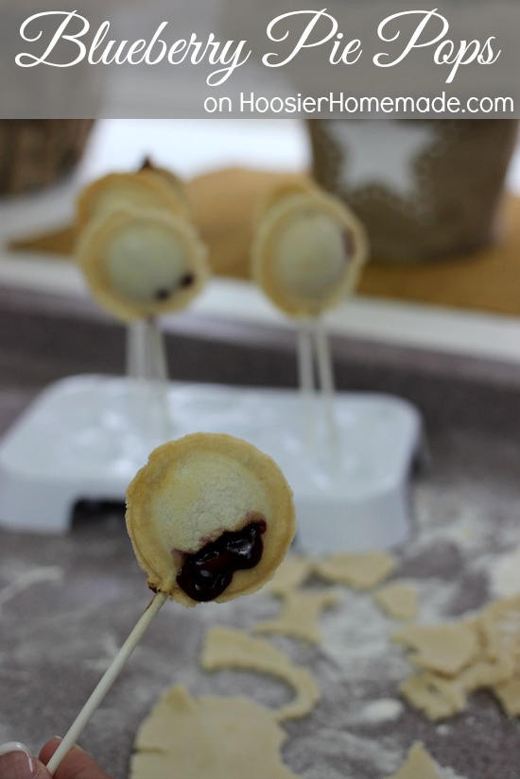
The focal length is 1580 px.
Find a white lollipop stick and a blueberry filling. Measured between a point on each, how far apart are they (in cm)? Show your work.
White lollipop stick: at (106, 683), depth ≈ 57.3 cm
Blueberry filling: at (221, 561), depth ≈ 57.7 cm
Gap in the image plane ≈ 6.1 cm
Depth gap = 57.7 - 57.3 = 0.4 cm
Total distance = sqrt(gap in the image plane^2 + depth gap^2) = sqrt(6.1^2 + 0.4^2) = 6.1 cm
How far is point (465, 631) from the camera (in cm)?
76.2
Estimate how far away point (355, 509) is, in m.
0.845
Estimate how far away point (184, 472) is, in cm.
57.9
